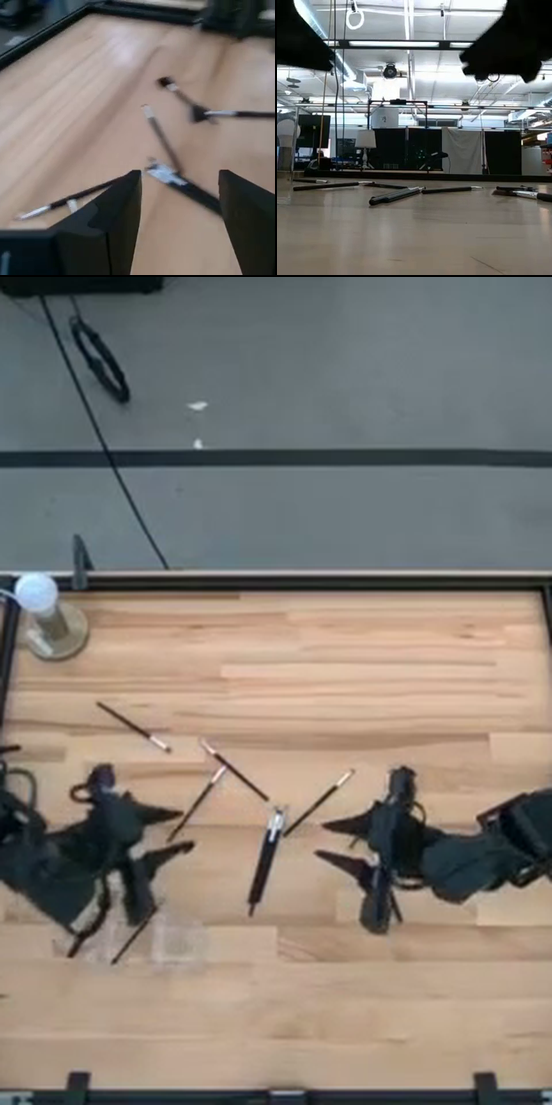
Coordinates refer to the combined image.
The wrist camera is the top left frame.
**How much does the wrist need to advance for the fingertips to be even with the brush at [175, 182]? Round it.**
approximately 16cm

